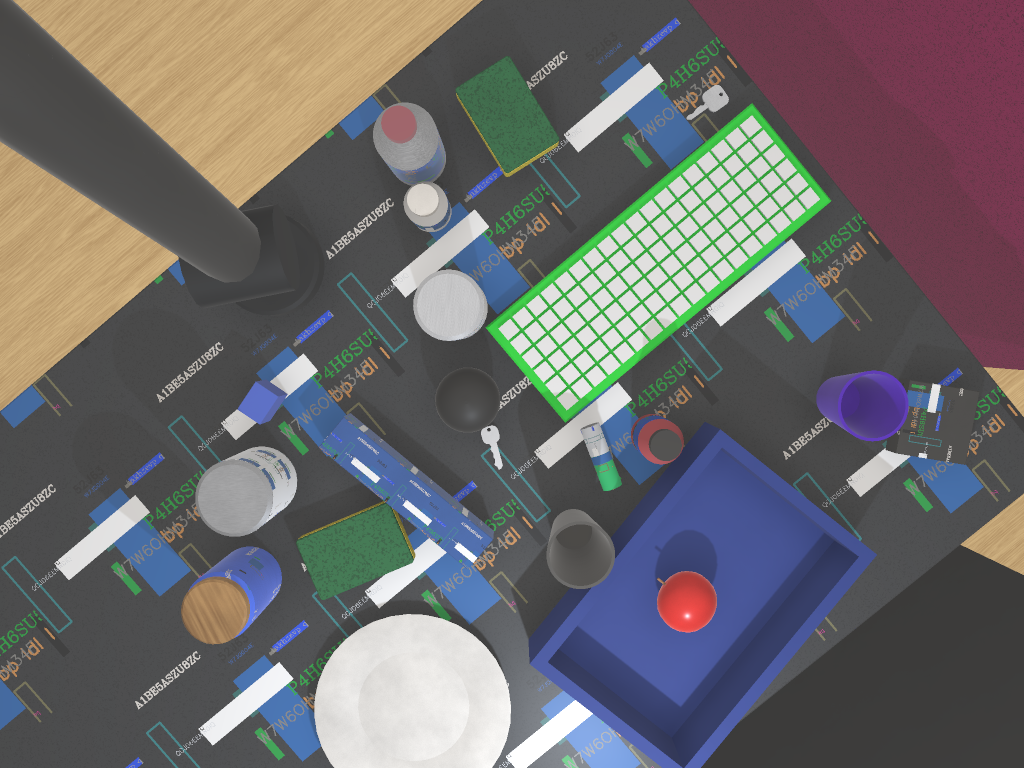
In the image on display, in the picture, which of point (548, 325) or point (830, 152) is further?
point (830, 152)

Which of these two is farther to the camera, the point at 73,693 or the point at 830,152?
the point at 830,152

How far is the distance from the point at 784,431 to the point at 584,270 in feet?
0.896

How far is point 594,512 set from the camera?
39.64 inches

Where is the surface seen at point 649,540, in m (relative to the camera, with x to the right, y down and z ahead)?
(0.146, 0.167, 1.005)

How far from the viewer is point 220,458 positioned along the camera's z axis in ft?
3.294

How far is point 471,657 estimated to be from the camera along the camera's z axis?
1004 mm

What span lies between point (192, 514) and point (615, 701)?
489mm

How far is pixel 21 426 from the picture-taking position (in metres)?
1.002

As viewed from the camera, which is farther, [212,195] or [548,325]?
[548,325]

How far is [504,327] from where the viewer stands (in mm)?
979

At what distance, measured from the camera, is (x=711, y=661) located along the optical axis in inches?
39.88

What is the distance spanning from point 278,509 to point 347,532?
0.080 m

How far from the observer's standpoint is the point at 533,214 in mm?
989

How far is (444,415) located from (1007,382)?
1299 millimetres

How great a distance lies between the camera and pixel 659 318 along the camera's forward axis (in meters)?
0.978

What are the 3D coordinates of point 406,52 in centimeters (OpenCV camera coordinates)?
(-19.5, -61.2, 174.3)
